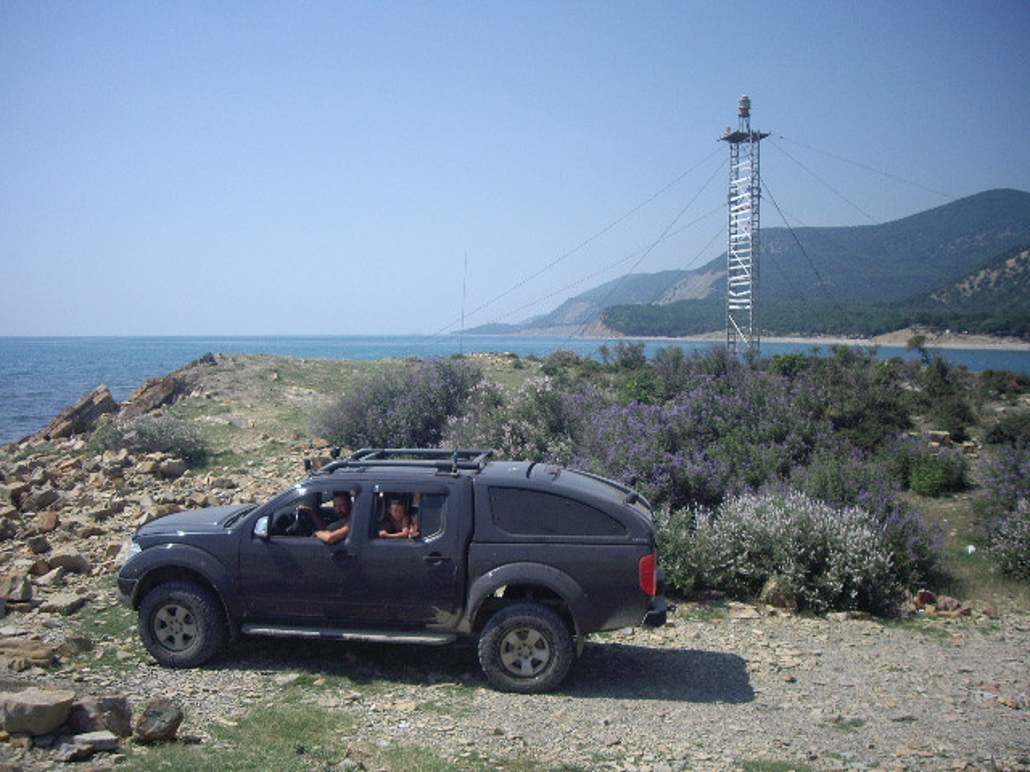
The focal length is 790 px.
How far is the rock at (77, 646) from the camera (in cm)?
737.5
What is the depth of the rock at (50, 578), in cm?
973.4
